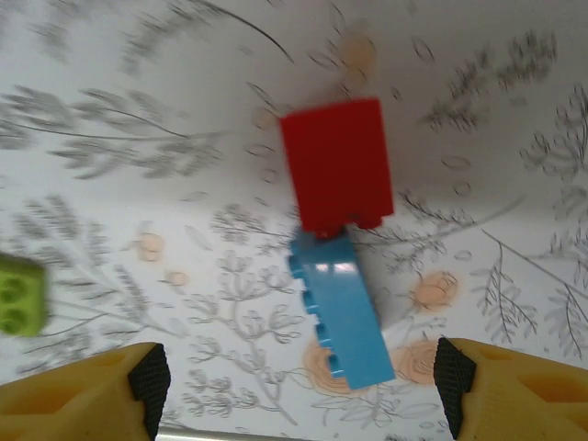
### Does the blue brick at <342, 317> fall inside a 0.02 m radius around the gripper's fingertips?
nope

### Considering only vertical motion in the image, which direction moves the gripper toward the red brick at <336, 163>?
up

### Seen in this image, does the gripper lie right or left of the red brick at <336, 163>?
left

